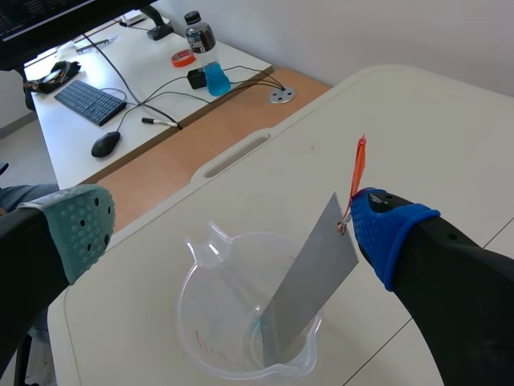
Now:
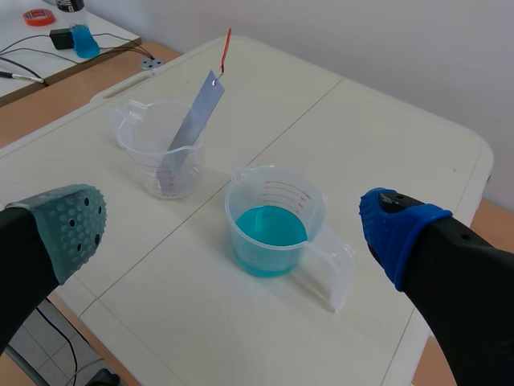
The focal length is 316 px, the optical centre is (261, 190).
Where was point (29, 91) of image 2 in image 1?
[165, 136]
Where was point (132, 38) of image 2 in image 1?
[263, 67]
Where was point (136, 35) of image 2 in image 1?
[268, 64]
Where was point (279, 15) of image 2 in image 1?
[454, 21]
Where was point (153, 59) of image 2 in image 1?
[284, 90]
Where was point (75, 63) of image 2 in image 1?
[206, 102]
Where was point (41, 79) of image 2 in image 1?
[175, 123]
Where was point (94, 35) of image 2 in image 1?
[225, 70]
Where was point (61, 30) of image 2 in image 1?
[196, 70]
